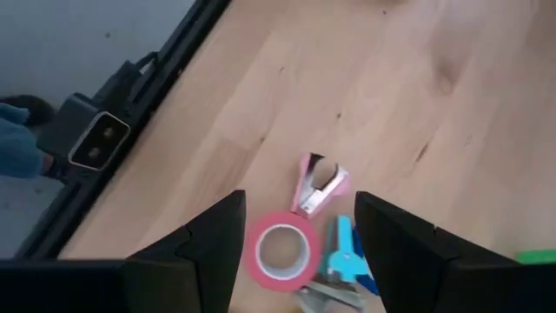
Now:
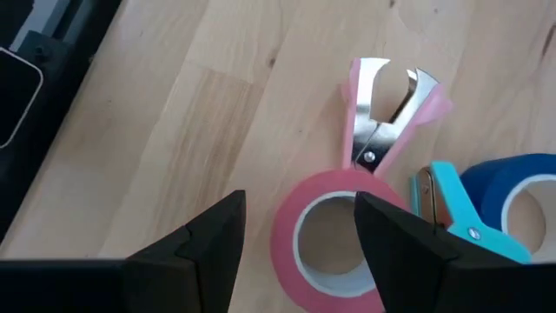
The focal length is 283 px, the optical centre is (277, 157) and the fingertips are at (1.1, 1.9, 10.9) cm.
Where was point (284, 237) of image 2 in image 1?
[251, 245]
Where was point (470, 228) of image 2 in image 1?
[346, 253]
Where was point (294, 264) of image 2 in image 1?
[255, 261]
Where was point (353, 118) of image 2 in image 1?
[301, 184]
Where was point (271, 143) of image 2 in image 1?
[253, 189]
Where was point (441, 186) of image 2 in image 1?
[338, 229]
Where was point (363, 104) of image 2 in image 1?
[308, 178]
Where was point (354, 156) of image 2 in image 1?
[299, 204]
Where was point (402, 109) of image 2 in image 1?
[328, 184]
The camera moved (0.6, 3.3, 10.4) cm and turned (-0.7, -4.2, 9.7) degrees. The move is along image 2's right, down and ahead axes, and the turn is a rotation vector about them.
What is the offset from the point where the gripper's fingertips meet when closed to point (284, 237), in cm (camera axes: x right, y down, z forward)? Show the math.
Match in image 1: (251, 245)
Lens distortion: small
With the camera's turn undone = (251, 245) rotated by (0.7, 4.2, -9.7) degrees = (287, 242)
Disparity in y = 242 − 237 = 5 px, too small to triangulate
Depth by eye ≈ 11.9 cm
Right of the camera = (x − centre x) × depth / focal length = (284 − 277) × 11.9 / 283 = 0.3 cm
Down from the camera = (y − centre y) × depth / focal length = (237 − 157) × 11.9 / 283 = 3.4 cm
Offset = (right, down, depth) − fingertips = (0.3, 3.4, 11.9) − (1.1, 1.9, 10.9) = (-0.8, 1.5, 1.0) cm
Would the fingertips close on that exact spot? maybe
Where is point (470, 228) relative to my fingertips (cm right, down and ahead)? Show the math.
Match in image 1: (346, 253)
Lens distortion: small
With the camera's turn undone = (346, 253) rotated by (0.7, 4.2, -9.7) degrees = (383, 236)
Disparity in x = 383 − 470 = -87 px
Pixels from centre = 383 − 277 = 106 px
Depth = (focal length × move right − pixels from centre × move ahead) / disparity = (283 × 0.6 − 106 × 10.4) / (-87) = (169.8 − 1102.4) / (-87) = -932.6 / (-87) = 10.7 cm
Right of the camera = (x − centre x) × depth / focal length = (470 − 277) × 10.7 / 283 = 7.3 cm
Down from the camera = (y − centre y) × depth / focal length = (228 − 157) × 10.7 / 283 = 2.7 cm
Offset = (right, down, depth) − fingertips = (7.3, 2.7, 10.7) − (1.1, 1.9, 10.9) = (6.2, 0.8, -0.2) cm
Would the fingertips close on that exact spot? no
